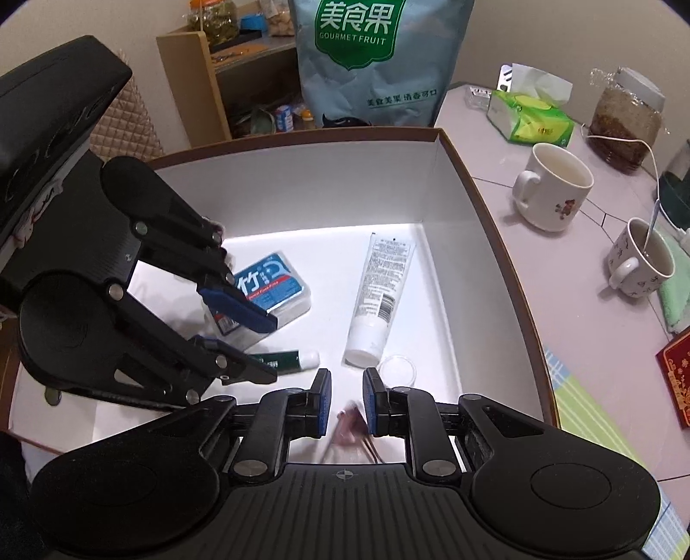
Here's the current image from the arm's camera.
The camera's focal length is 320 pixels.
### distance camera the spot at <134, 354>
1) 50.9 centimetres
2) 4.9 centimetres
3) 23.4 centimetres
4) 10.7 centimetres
4)

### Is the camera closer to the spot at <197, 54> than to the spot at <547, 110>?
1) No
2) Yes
1)

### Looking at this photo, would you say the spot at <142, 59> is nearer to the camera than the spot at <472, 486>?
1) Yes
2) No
2)

